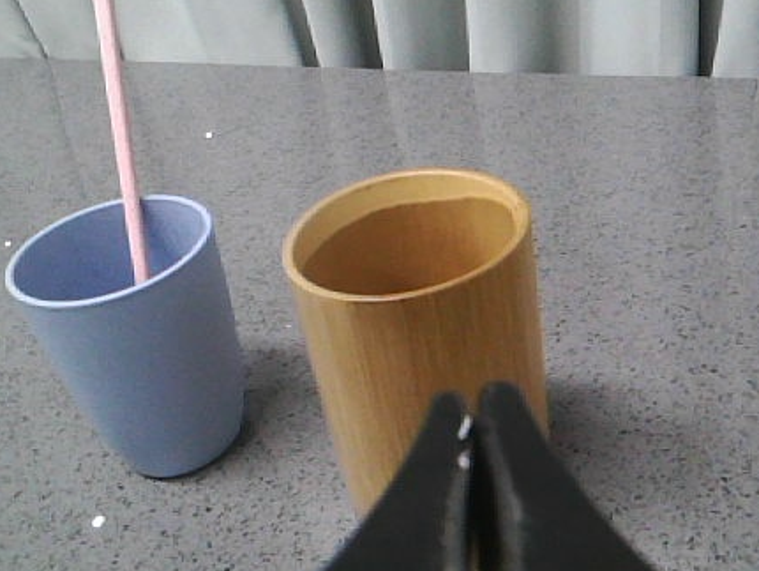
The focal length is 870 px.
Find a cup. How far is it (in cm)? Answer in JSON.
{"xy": [147, 356], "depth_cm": 33.1}
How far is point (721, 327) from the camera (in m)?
0.42
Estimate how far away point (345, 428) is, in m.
0.29
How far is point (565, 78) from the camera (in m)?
0.70
